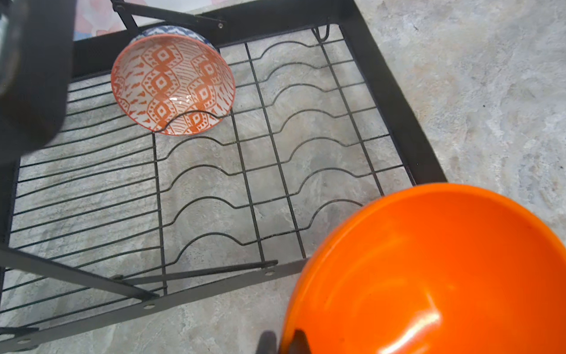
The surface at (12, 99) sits 0.069 meters from the camera.
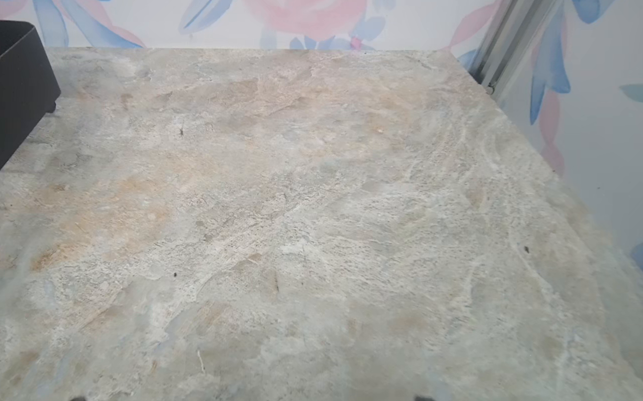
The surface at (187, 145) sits 0.268 meters from the camera.
